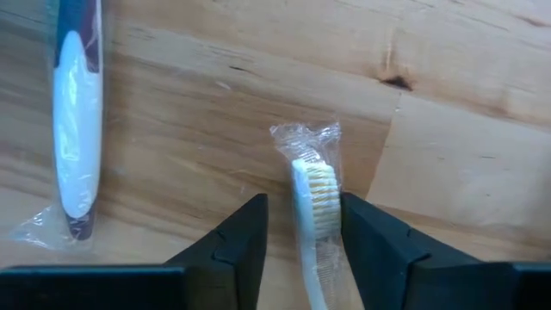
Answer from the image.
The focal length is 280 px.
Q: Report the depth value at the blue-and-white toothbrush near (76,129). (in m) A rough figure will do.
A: 0.09 meters
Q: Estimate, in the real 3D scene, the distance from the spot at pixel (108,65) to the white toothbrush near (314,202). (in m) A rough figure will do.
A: 0.09 meters
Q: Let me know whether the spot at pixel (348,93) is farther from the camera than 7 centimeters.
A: Yes
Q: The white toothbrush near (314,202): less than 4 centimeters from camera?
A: No
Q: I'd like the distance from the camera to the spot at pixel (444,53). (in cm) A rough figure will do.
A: 11 centimeters
